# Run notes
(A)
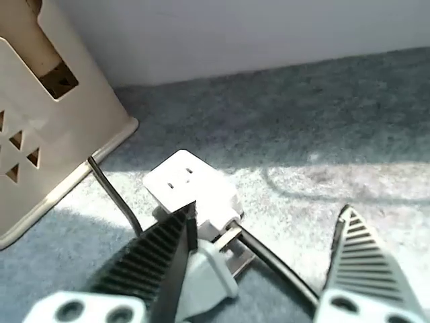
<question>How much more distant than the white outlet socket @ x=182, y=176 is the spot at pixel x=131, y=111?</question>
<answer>151 mm.</answer>
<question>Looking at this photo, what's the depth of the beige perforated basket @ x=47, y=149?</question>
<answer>224 mm.</answer>
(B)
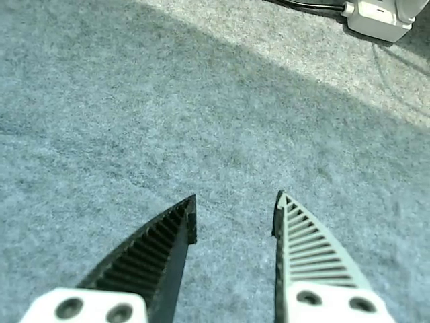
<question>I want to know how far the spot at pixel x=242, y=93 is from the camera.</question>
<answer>213 mm.</answer>
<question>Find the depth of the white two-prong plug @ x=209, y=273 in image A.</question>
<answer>111 mm.</answer>
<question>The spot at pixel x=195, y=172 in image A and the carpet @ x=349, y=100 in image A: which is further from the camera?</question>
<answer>The carpet @ x=349, y=100 in image A.</answer>
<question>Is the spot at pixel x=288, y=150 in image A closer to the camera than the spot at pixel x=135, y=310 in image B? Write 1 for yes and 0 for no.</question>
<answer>0</answer>
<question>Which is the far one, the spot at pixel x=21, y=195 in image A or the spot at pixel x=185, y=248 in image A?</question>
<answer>The spot at pixel x=21, y=195 in image A.</answer>
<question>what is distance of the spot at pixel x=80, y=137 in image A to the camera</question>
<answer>241 mm.</answer>
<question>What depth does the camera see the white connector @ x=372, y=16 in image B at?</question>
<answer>238 mm.</answer>
